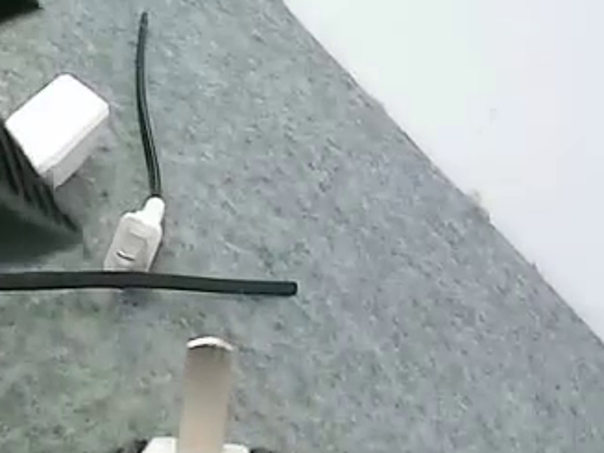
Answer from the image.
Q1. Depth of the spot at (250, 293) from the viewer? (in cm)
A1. 30.9

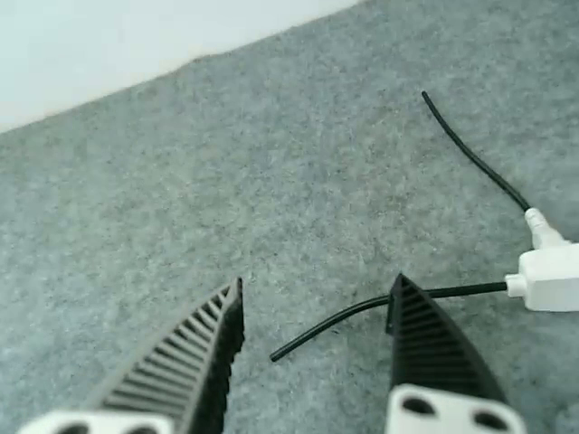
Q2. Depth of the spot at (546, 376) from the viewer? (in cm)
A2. 19.0

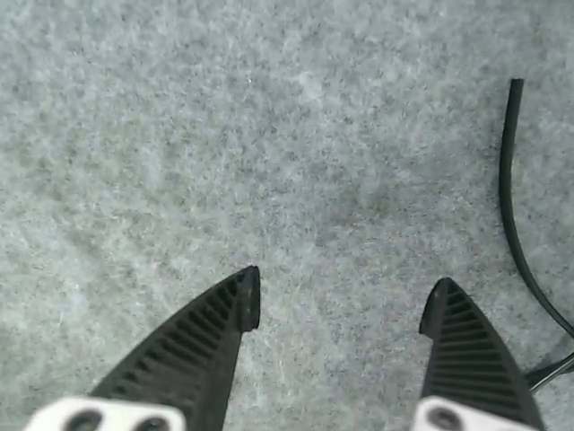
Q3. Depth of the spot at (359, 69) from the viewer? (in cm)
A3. 16.1

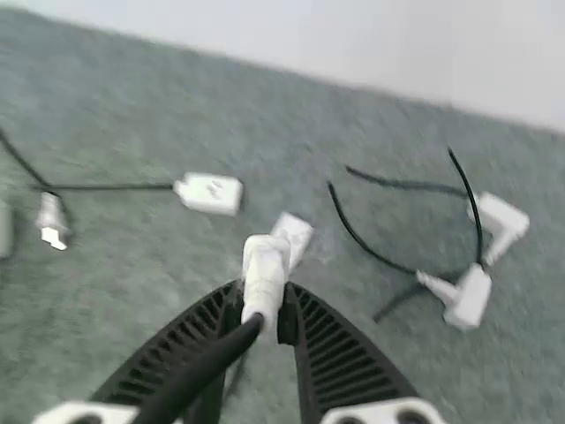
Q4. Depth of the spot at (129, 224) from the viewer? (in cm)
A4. 36.2

